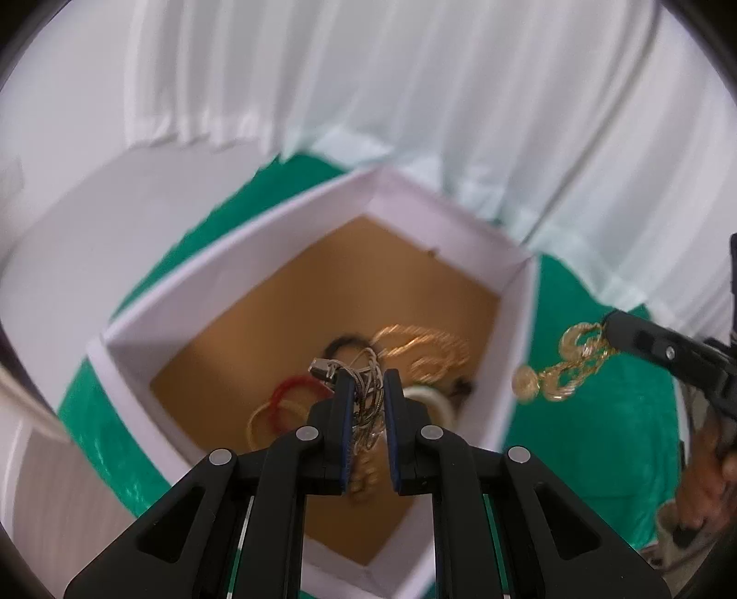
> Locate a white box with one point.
(285, 249)
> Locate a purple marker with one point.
I can't spot any purple marker.
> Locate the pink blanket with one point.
There isn't a pink blanket in this view.
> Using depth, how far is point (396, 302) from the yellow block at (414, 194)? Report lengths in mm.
I can't tell, because I don't see any yellow block.
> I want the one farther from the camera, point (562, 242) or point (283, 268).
I'd go with point (562, 242).
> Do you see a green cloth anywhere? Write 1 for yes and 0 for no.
1
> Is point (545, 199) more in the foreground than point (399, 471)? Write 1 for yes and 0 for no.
0
